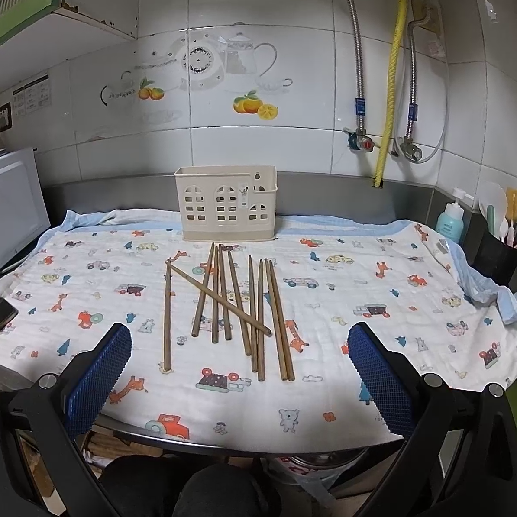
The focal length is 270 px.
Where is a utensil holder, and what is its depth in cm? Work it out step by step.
Location: (226, 204)
Edges: (178, 205), (275, 203)
Span in pixels = √((275 − 178)² + (205 − 203)²) = 97 px
Physical span ≈ 18.8 cm
Distance from the camera = focal length × physical span / span in pixels = 270 × 18.8 / 97 = 52.3 cm
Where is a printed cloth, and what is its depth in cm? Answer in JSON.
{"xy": [368, 285], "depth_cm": 40.1}
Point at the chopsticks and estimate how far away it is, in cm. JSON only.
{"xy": [234, 302], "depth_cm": 38.0}
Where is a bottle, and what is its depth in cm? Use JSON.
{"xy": [450, 220], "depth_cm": 43.6}
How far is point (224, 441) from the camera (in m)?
0.20
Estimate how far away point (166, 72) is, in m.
0.49
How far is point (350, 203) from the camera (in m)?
0.60
